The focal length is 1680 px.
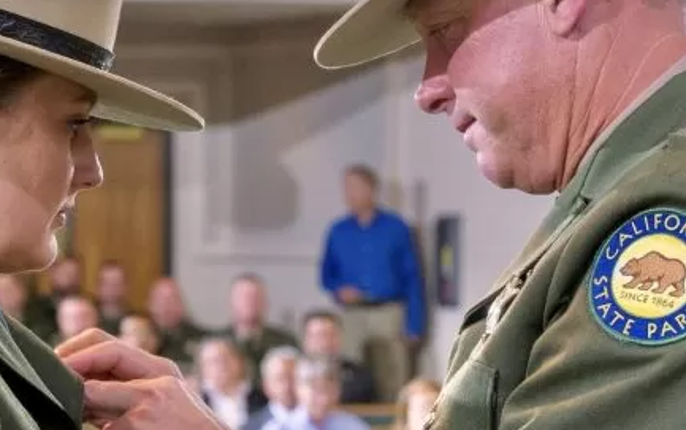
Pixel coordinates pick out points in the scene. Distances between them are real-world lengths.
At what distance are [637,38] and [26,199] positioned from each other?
512mm

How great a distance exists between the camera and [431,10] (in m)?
1.46

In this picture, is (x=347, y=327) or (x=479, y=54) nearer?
(x=479, y=54)

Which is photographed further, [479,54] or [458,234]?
[458,234]

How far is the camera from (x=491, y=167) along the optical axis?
4.84ft

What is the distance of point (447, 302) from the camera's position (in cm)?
1008

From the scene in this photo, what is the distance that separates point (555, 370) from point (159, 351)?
6.79 metres

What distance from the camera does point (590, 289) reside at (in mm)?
1236

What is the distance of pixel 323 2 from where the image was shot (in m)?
9.18

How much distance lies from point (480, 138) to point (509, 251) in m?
7.20

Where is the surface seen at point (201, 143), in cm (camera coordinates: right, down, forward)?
(-102, -52, 1219)

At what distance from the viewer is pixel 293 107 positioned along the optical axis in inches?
473

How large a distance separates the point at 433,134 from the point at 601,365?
377 inches

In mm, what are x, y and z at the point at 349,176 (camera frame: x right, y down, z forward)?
(33, -217, 9779)

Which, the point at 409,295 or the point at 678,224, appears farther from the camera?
the point at 409,295

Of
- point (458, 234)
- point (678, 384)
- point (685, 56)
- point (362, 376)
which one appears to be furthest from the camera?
point (458, 234)

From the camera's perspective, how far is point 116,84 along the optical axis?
135 centimetres

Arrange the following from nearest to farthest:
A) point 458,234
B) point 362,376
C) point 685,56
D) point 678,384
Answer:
point 678,384 → point 685,56 → point 362,376 → point 458,234

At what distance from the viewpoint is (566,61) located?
4.62 feet

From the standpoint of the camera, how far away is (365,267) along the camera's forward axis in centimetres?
976

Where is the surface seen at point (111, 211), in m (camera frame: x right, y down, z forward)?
(-1.72, -0.03, 12.47)

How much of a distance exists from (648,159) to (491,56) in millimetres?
190

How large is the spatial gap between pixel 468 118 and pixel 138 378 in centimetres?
36
